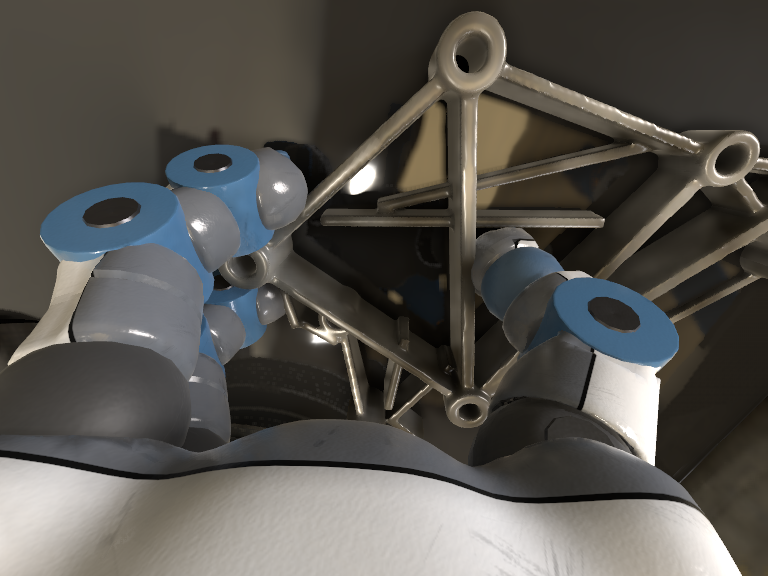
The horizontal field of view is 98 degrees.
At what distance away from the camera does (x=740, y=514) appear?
148 mm

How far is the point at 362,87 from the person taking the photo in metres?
0.103

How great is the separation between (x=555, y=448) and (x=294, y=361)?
119 millimetres

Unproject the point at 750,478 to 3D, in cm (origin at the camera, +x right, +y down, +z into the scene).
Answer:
(16.1, 8.4, 14.7)

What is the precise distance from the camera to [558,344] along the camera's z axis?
70 millimetres

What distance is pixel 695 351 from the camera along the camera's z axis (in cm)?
13.9

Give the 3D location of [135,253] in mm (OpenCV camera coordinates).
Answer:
(-44, -6, 59)

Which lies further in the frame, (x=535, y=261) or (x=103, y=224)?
(x=535, y=261)

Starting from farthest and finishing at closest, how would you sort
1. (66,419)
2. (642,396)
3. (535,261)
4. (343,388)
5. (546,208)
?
(343,388)
(546,208)
(535,261)
(642,396)
(66,419)

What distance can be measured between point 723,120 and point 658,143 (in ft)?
0.100

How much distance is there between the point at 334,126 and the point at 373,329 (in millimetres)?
69

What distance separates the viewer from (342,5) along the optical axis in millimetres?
95

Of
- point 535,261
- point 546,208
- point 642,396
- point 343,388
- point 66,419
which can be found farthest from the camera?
point 343,388

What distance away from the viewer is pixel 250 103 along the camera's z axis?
0.105 metres

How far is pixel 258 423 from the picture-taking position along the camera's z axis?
0.536 feet

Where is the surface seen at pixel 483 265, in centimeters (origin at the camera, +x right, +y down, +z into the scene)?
(3.0, -0.7, 10.0)

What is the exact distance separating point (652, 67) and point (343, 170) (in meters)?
0.096

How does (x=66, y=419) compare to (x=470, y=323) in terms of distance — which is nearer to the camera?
(x=66, y=419)

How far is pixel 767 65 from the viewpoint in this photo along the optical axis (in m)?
0.097

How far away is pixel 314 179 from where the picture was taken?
0.376 ft

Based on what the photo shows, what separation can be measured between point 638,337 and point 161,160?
146mm

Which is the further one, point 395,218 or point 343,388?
point 343,388

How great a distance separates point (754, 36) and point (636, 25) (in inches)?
1.32
